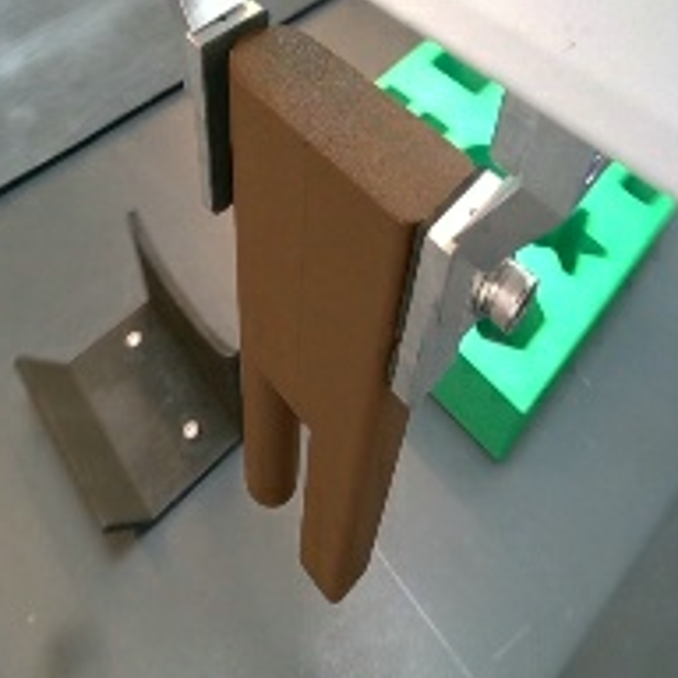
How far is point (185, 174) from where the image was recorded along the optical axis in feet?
1.628

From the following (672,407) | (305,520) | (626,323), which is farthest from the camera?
(626,323)

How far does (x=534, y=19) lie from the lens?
7.4cm

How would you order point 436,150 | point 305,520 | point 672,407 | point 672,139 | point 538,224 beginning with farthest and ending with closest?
point 672,407 → point 305,520 → point 436,150 → point 538,224 → point 672,139

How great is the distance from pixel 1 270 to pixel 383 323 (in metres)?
0.419

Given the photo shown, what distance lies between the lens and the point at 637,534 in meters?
0.367

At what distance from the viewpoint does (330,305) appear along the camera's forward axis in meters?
0.140

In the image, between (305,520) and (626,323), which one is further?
(626,323)

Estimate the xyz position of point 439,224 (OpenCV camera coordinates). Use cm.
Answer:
(1.9, -1.7, 11.1)

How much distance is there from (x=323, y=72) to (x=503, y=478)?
294mm

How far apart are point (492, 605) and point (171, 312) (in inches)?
9.87

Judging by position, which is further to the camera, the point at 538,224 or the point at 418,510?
the point at 418,510

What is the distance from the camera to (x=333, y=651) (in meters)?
0.317

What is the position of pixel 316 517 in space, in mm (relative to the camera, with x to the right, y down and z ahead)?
(-8, 48, 196)

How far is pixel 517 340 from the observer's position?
0.413m

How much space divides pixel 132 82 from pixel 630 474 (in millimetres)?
490

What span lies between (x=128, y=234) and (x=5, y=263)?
0.103 meters

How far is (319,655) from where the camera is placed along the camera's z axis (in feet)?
1.034

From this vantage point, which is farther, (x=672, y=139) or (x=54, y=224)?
(x=54, y=224)

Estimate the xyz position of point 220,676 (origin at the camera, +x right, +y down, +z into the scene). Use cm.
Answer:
(-6.8, 14.5, 30.4)

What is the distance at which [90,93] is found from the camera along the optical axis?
1.657 feet

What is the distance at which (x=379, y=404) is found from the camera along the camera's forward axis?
145mm

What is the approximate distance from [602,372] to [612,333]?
3.2cm
